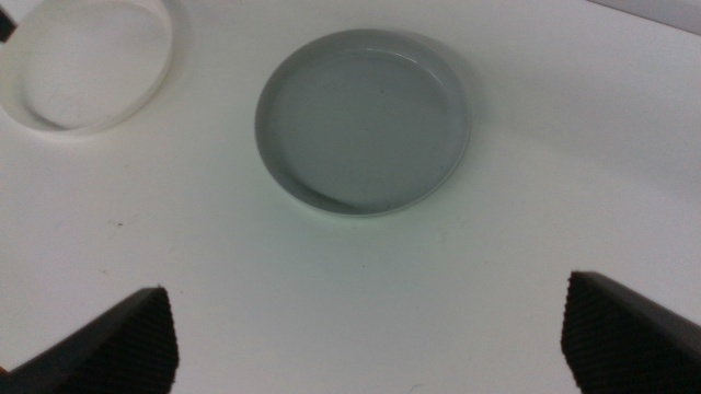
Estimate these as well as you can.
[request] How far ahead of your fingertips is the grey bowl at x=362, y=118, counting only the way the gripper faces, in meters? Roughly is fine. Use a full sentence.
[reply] Projected onto the approach axis, the distance from the fingertips to the grey bowl at x=362, y=118 comes to 0.35 meters.
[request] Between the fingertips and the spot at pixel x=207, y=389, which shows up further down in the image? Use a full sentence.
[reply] In the image, the spot at pixel x=207, y=389 appears further down.
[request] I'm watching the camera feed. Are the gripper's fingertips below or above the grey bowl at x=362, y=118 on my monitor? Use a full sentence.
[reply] In the frame, the gripper's fingertips are below the grey bowl at x=362, y=118.
